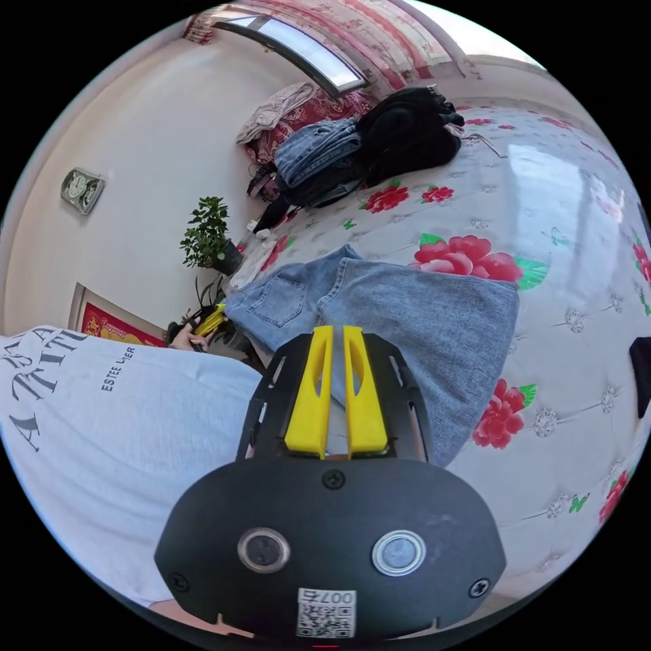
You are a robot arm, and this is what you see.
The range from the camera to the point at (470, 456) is 0.147 m.
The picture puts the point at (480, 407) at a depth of 0.143 m.
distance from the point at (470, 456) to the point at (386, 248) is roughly 0.390 m
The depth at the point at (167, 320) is 1.208 m.
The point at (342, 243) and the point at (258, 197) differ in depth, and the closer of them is the point at (342, 243).
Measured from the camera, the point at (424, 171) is 0.402 m away.
